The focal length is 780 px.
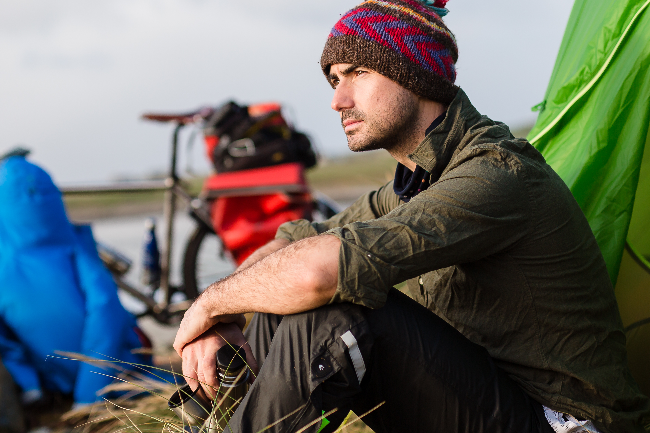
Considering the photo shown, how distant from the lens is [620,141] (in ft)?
7.37

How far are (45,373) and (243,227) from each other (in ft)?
4.93

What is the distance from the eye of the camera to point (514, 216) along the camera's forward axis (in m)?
1.71

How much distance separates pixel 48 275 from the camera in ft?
13.4

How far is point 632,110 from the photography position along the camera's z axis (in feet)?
7.33

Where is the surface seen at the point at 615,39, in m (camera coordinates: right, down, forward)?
(0.85, -0.52, 2.30)

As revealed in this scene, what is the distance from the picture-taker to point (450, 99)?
2.09 metres

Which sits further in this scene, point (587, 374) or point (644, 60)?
point (644, 60)

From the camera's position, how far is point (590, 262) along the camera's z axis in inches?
72.8

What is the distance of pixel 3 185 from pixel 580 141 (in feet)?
10.1

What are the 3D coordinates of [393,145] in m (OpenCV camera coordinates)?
(0.18, -0.19, 2.09)

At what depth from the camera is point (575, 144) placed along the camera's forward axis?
2328mm

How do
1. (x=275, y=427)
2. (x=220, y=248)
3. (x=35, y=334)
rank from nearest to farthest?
(x=275, y=427) < (x=35, y=334) < (x=220, y=248)

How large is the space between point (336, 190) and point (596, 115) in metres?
9.08

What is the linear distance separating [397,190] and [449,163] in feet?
0.83

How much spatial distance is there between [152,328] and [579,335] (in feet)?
19.6

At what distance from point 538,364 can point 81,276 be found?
296cm

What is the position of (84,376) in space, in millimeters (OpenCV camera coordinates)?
(-1203, 802, 3921)

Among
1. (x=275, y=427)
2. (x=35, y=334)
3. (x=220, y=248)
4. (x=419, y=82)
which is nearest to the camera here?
(x=275, y=427)

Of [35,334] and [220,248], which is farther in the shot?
[220,248]

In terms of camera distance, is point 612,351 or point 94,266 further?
point 94,266

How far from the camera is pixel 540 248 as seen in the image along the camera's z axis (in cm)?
177

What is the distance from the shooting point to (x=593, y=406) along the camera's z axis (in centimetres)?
178
